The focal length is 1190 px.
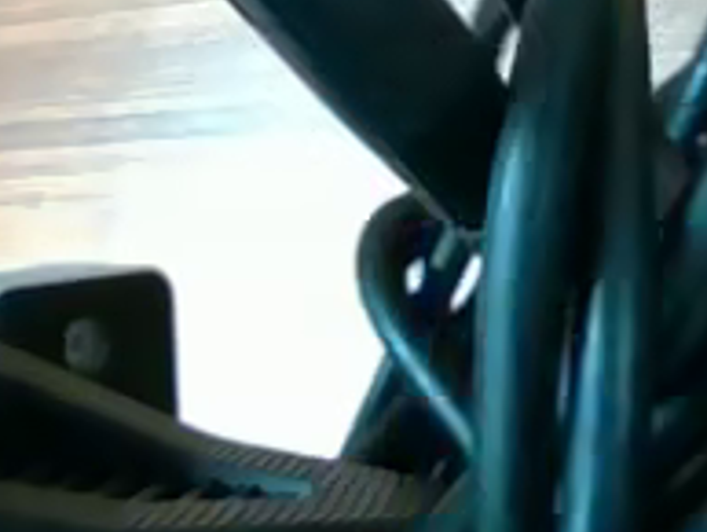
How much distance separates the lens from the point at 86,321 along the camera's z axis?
212mm

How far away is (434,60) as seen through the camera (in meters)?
0.096

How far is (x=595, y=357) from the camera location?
85 millimetres

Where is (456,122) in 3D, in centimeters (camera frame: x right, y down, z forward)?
(0.9, -1.2, 9.9)

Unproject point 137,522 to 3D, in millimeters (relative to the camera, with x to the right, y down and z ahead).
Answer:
(-21, 25, 123)

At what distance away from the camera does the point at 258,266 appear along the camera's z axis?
0.475 meters

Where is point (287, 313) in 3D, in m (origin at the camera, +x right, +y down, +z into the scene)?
(-0.022, 0.018, 0.458)

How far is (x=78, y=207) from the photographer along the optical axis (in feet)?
1.808

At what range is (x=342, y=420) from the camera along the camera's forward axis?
0.426 m

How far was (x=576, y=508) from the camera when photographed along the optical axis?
0.087m

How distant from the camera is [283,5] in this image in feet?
0.302

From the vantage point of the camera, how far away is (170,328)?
0.226m
